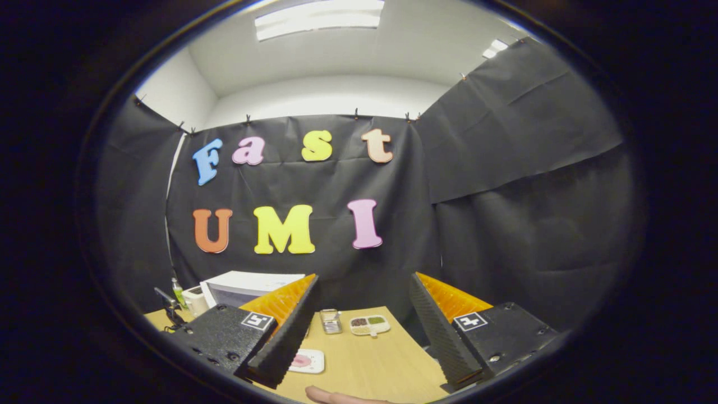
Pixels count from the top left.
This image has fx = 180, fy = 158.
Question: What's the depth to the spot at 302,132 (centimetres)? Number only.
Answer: 103.5

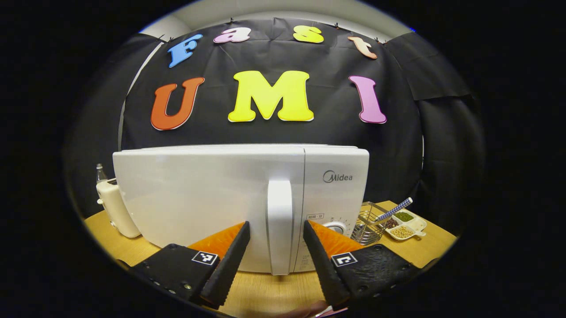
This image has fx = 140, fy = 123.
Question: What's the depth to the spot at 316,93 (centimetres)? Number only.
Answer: 52.6

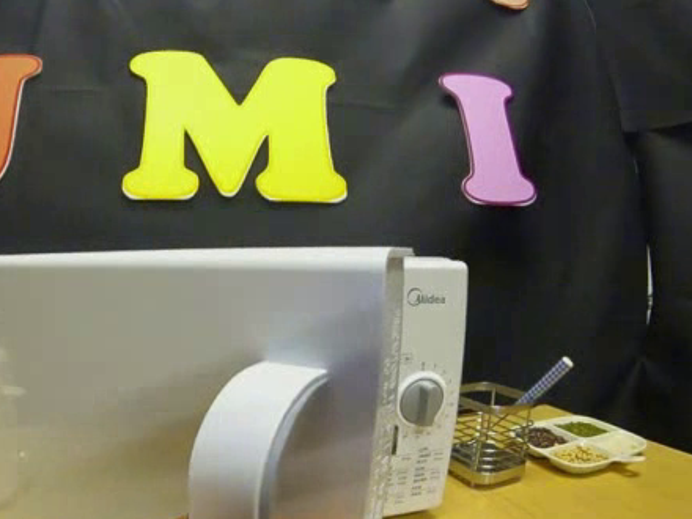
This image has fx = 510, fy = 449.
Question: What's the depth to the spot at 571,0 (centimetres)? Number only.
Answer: 107.1

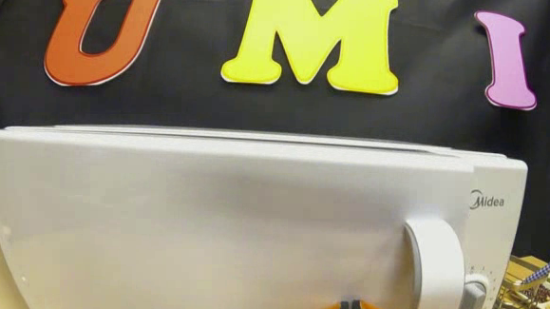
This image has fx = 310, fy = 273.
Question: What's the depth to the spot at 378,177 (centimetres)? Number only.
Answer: 13.4

